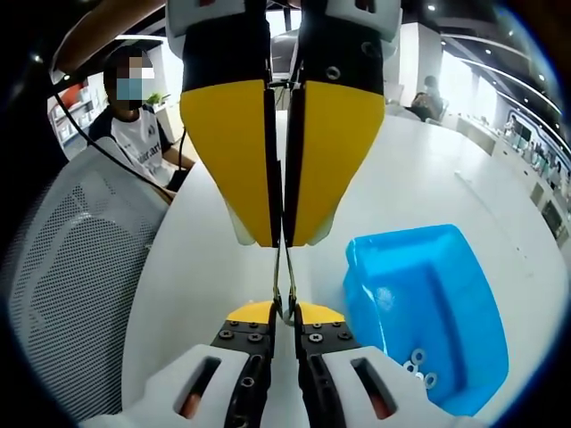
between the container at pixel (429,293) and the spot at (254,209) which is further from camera The container at pixel (429,293) is deeper.
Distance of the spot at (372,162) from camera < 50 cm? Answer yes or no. Yes
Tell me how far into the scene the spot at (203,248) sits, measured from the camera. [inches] 7.5 in or so.
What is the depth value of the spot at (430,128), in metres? 0.554 m.
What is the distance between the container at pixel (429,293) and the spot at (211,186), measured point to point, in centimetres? It comes to 31.5 cm.
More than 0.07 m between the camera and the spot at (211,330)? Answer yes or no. Yes
